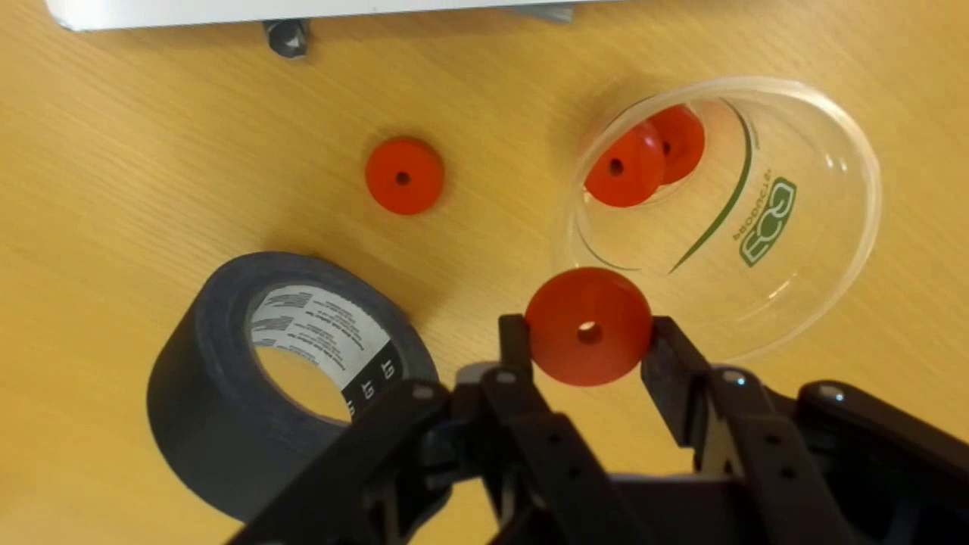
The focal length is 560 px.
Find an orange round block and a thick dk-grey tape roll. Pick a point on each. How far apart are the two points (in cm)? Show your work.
Orange round block: at (587, 315), depth ≈ 16.3 cm
Thick dk-grey tape roll: at (281, 300), depth ≈ 26.4 cm
Gap in the image plane ≈ 12.7 cm
Depth gap = 26.4 - 16.3 = 10.1 cm
Total distance = sqrt(gap in the image plane^2 + depth gap^2) = sqrt(12.7^2 + 10.1^2) = 16.2 cm
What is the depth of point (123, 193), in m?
0.282
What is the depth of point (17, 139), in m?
0.270
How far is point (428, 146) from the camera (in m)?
0.262
